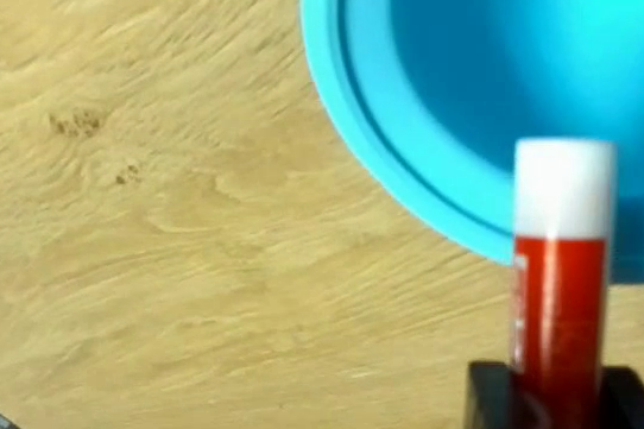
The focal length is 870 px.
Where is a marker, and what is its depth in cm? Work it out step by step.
Position in the image: (562, 302)
Edge pixels: (513, 332), (603, 334)
Size in pixels = sqrt((603 - 513)^2 + (334 - 332)^2) = 90 px
Physical size: about 1.6 cm
Distance = focal length * physical size / size in pixels = 870 * 1.6 / 90 = 15.5 cm
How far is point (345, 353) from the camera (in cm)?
36.9
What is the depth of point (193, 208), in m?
0.328
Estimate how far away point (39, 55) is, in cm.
29.3
